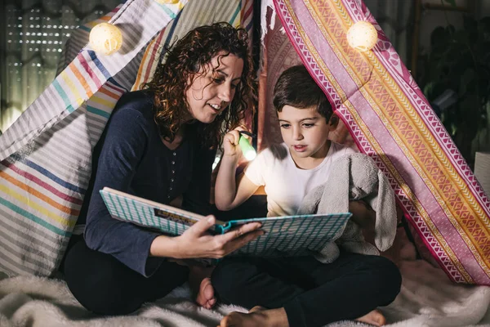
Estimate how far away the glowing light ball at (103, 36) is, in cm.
112.0
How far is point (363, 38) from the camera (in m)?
1.234
